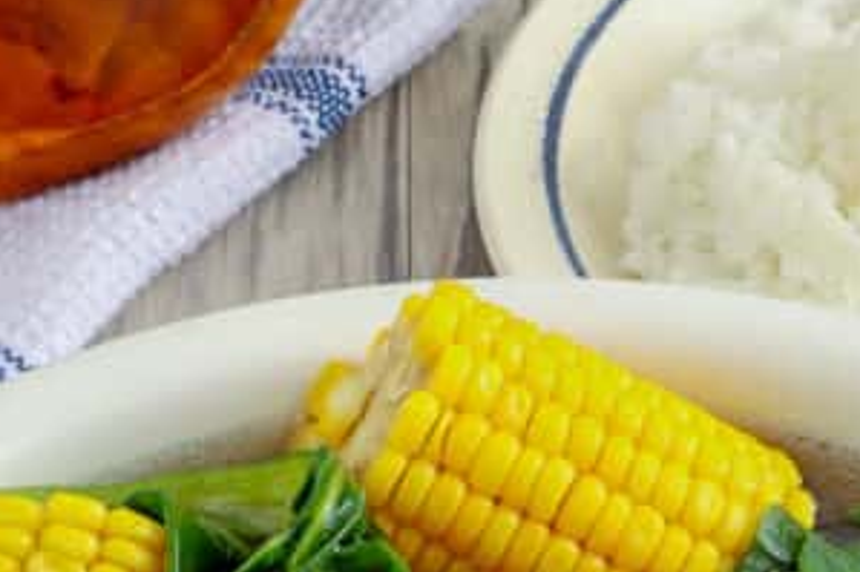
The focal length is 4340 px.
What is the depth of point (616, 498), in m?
0.619
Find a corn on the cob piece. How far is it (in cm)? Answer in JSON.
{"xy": [545, 467], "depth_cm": 61.7}
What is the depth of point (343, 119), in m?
0.844
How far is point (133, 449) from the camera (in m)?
0.618
